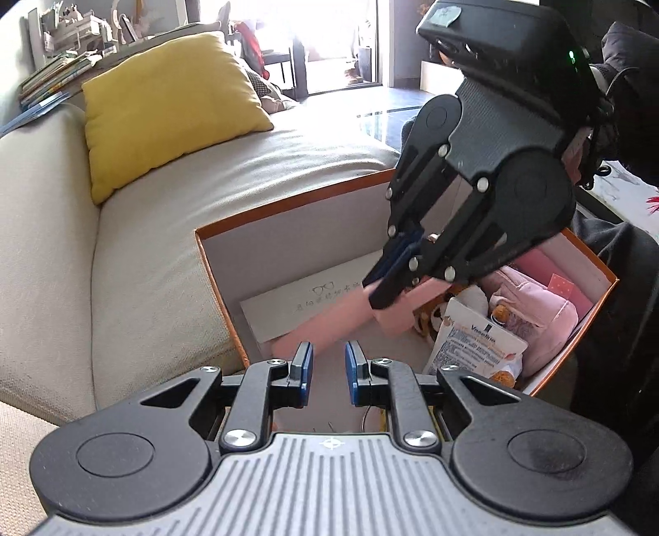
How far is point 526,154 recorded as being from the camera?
93mm

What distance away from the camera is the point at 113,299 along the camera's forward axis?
1.083 feet

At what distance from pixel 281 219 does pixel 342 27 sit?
3343mm

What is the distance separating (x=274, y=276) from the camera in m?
0.266

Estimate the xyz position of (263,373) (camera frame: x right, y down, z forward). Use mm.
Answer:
(-23, 30, 94)

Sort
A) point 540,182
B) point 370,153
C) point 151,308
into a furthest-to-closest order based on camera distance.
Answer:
point 370,153
point 151,308
point 540,182

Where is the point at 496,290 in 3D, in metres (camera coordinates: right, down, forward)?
(0.134, 0.009, 0.229)

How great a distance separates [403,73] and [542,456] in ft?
10.090

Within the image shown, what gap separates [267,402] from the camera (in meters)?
0.077

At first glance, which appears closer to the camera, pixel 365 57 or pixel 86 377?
pixel 86 377

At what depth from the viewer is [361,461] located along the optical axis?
5.4 centimetres

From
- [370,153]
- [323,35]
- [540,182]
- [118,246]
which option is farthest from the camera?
[323,35]

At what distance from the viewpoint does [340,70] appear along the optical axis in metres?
2.641

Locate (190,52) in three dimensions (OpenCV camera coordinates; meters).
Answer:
(-0.361, -0.571, 0.553)

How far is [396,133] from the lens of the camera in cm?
170.7

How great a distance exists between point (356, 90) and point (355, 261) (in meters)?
2.662

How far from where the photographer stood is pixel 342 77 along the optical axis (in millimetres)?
2568

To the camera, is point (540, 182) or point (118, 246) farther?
point (118, 246)

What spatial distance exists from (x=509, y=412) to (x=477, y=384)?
0.019 meters

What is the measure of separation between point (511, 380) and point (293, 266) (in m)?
0.199

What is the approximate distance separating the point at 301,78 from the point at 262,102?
5.638ft

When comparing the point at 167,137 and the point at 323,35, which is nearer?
the point at 167,137

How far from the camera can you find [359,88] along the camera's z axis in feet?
7.926
